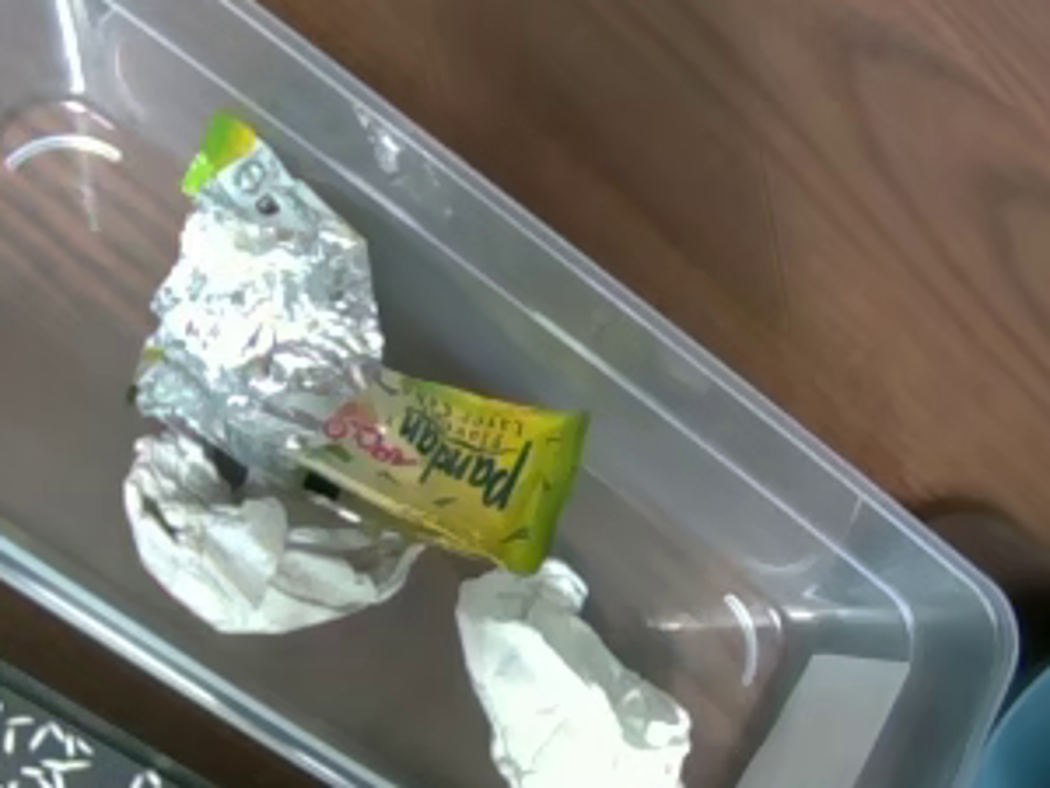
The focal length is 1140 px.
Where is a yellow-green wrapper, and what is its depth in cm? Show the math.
Location: (460, 460)
Edges: (333, 417), (564, 499)
Apparent size = sqrt((564 - 333)^2 + (499 - 417)^2) = 245 px
Physical size: about 6.8 cm
Depth = focal length * physical size / apparent size = 1140 * 6.8 / 245 = 31.6 cm
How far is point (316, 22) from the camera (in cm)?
36.2
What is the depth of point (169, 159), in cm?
33.9
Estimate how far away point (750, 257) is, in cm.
40.7
